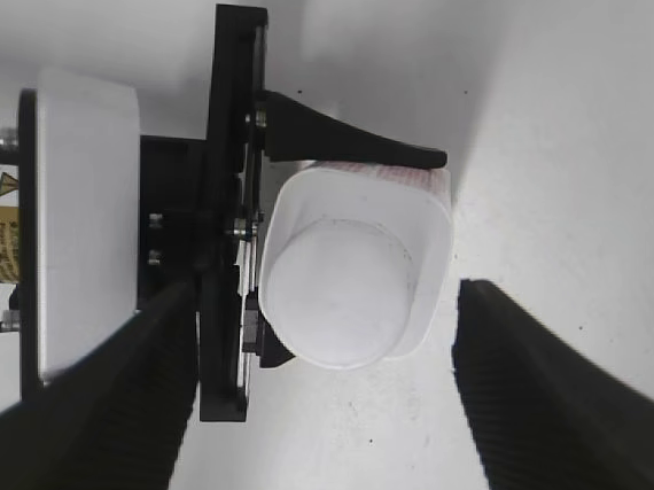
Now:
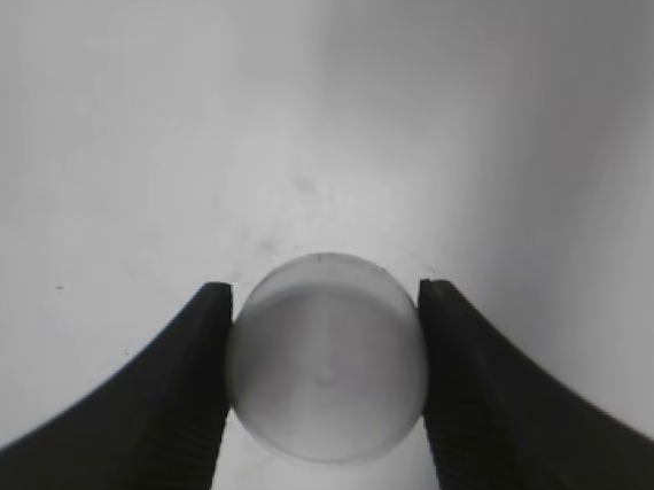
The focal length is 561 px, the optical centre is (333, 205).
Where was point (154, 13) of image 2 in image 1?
out of view
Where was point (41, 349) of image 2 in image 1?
hidden
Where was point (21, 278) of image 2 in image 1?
hidden
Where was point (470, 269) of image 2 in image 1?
out of view
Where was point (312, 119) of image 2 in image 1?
out of view
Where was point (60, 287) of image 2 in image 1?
hidden
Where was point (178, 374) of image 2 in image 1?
on the gripper
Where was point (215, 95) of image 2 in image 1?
out of view
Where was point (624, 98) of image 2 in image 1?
out of view
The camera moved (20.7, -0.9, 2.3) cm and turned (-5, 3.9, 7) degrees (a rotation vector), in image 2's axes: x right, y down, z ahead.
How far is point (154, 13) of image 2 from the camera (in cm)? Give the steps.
In image 1: out of view, so can't triangulate
Depth by eye ≈ 21.4 cm
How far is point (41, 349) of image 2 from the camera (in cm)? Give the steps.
In image 1: hidden, so can't triangulate
Depth by eye ≈ 26.9 cm
